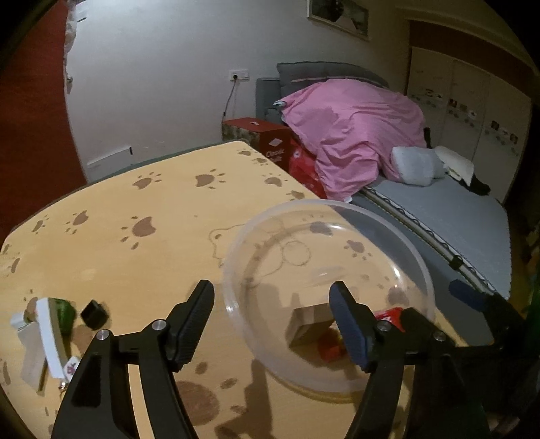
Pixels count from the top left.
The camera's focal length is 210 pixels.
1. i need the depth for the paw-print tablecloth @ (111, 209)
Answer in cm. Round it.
29 cm.
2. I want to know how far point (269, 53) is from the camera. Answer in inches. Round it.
52 in.
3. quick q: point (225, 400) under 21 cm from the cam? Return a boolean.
True
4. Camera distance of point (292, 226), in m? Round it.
0.28 m.
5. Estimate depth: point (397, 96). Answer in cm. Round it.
147 cm.
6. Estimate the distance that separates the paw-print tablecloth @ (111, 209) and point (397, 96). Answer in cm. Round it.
232 cm.
